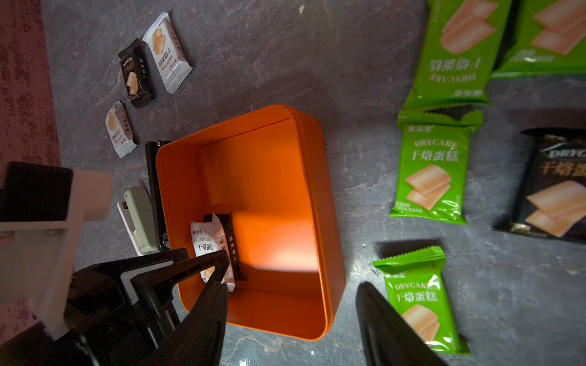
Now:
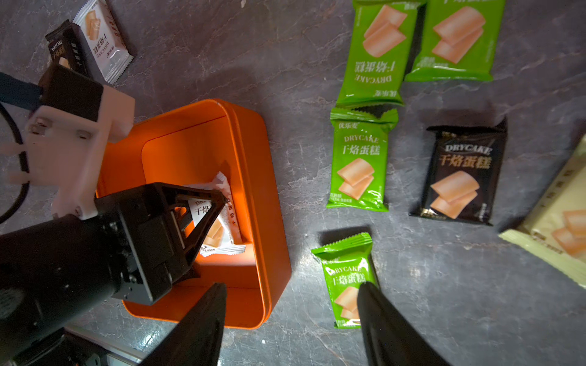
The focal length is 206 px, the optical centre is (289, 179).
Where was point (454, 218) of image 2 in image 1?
[559, 236]
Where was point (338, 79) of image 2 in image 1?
[406, 79]
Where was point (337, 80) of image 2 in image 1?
[404, 81]
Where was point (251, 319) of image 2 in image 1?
[310, 329]
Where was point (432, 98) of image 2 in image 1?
[525, 96]
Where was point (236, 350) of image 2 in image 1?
[282, 357]
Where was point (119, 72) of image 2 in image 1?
[179, 82]
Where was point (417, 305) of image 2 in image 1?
[500, 334]
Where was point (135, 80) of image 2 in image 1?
[193, 89]
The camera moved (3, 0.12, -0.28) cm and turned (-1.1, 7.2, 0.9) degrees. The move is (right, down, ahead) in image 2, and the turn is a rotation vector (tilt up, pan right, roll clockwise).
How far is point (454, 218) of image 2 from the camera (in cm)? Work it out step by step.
In image 1: (559, 236)
Lens distortion: small
Corrected for the turn = (559, 236) rotated by (1.1, -7.2, -0.9) degrees = (498, 221)
Disparity in x = 498 - 454 = 44 px
Pixels from centre = 498 - 289 = 209 px
Depth = (focal length * move right - pixels from centre * move ahead) / disparity = (206 * 3 - 209 * (-0.28)) / 44 = (618 - (-58.52)) / 44 = 676.52 / 44 = 15.4 cm
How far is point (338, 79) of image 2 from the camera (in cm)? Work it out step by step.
In image 1: (406, 79)
Lens distortion: small, but non-square pixels can throw off triangulation
Depth ≈ 18.3 cm
